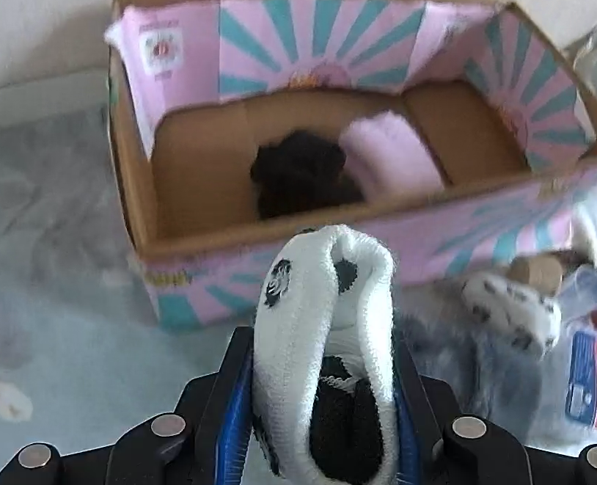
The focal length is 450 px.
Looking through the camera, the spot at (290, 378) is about 4 inches away.
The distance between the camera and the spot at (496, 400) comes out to 9 inches.
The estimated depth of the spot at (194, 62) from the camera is 11 inches.
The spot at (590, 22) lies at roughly 15 inches from the camera.
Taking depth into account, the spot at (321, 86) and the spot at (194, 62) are 4 inches apart.
